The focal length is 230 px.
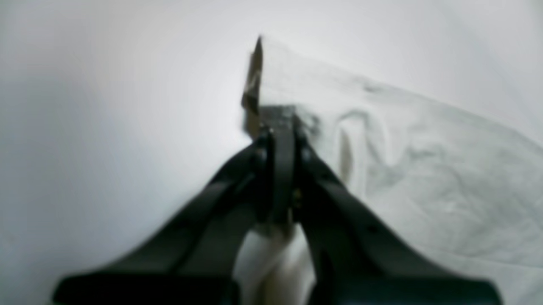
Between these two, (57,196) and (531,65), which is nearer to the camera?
(57,196)

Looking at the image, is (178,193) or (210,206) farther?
(178,193)

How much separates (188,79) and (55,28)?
7.6 centimetres

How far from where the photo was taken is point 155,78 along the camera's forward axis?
134mm

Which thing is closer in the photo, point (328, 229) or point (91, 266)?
point (328, 229)

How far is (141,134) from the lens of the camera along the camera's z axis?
0.126 meters

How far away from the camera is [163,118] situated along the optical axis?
13.1cm

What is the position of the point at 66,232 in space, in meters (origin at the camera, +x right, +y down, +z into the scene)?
(-0.102, 0.038, 0.110)

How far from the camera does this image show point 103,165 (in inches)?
4.70

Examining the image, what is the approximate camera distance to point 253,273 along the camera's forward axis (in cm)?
12.3

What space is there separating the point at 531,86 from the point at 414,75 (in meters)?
0.137

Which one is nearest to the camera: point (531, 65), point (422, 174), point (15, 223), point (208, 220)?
point (208, 220)

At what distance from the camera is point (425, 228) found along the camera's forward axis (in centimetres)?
14.7

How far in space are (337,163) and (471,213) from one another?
10.9 centimetres

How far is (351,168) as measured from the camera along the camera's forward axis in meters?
0.139

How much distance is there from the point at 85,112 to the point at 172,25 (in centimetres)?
7.2

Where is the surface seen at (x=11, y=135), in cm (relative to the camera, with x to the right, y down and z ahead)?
(-13.2, -1.0, 11.2)

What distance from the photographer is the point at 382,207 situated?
14.4 cm

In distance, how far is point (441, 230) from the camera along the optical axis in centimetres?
14.9

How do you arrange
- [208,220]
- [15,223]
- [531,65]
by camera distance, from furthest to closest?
[531,65], [15,223], [208,220]

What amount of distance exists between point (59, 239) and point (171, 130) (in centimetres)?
7.4

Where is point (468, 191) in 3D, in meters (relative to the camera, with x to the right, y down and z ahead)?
(0.139, 0.027, 0.165)

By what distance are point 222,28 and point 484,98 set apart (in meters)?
0.220
